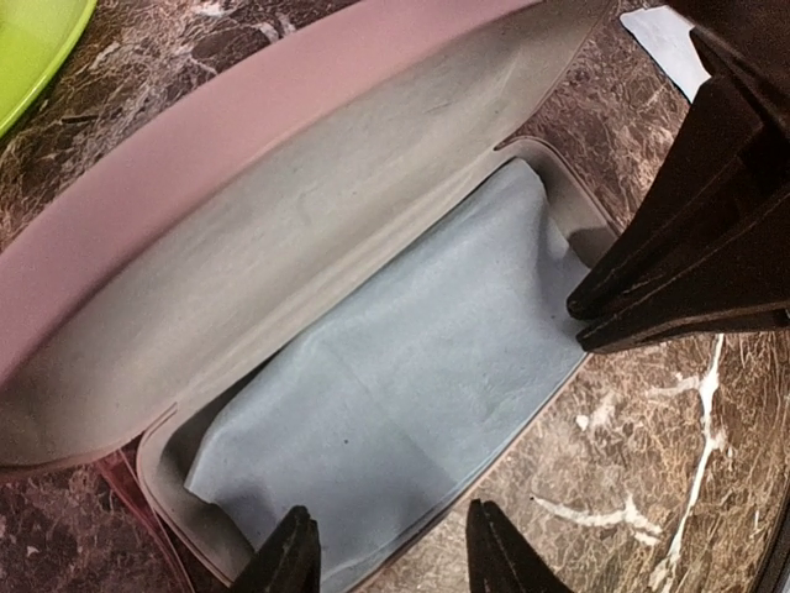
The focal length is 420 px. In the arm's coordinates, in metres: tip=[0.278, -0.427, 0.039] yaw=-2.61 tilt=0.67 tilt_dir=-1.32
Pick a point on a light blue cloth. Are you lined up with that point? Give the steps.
Light blue cloth: at (396, 398)
Where the gripper would land if lowered vertically: (384, 509)
Offset right in the picture ≈ 0.005 m
Offset up in the picture ≈ 0.031 m
Picture right, in the arm's axes = (cos(yaw), sin(yaw)) = (cos(-2.61), sin(-2.61)) = (-0.862, -0.507)
Picture up, in the arm's axes = (-sin(yaw), cos(yaw)) = (0.507, -0.862)
Move = offset right × picture right + offset up × picture up = 0.005 × (-0.862, -0.507) + 0.031 × (0.507, -0.862) = (0.011, -0.029) m
New position = tip + move = (0.278, -0.427) + (0.011, -0.029) = (0.289, -0.456) m
Distance to move = √(0.011² + (-0.029)²) = 0.031 m
Lined up (within 0.02 m)? 0.031 ≥ 0.02, so no
